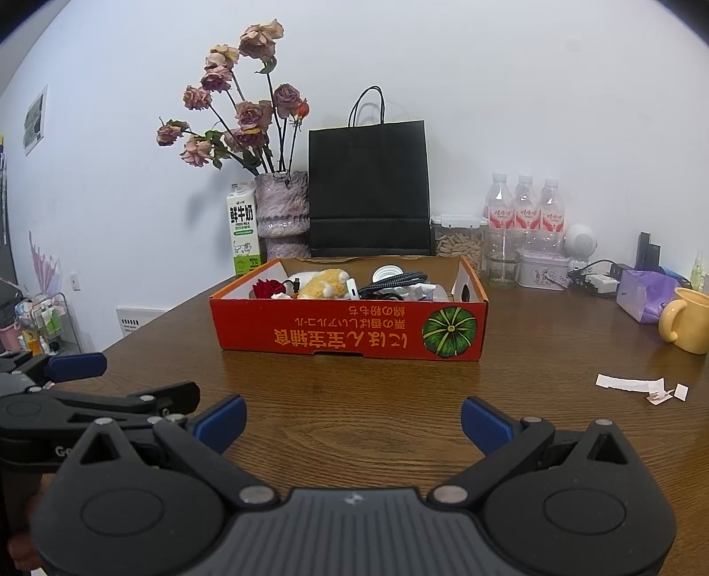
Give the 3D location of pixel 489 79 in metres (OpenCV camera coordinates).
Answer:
(0.308, -0.551, 0.560)

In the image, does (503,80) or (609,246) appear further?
(609,246)

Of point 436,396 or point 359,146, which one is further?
point 359,146

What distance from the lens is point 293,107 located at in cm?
55.0

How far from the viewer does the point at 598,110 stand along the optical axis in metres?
0.502

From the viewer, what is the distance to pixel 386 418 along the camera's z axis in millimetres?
276

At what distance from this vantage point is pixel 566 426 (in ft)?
0.778

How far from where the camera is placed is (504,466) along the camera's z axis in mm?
64

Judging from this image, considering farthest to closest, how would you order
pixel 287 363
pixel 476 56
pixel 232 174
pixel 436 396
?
pixel 232 174 → pixel 476 56 → pixel 287 363 → pixel 436 396

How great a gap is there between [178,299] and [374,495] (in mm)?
1166

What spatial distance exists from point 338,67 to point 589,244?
720 mm

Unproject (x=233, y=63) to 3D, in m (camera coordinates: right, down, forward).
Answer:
(-0.259, -0.549, 0.511)

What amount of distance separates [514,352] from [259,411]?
296mm

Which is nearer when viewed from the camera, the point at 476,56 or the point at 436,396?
the point at 436,396

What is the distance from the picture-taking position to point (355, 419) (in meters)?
0.278

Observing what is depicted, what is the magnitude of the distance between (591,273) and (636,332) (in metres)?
0.298

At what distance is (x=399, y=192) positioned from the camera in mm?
622

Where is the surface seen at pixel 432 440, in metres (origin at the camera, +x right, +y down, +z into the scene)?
(0.062, 0.097, 0.247)

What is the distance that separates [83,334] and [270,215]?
148.6 centimetres

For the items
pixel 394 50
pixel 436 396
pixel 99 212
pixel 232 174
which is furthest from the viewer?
pixel 99 212

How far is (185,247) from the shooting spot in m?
0.948

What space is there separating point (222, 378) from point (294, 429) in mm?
130

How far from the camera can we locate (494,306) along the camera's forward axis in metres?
0.508
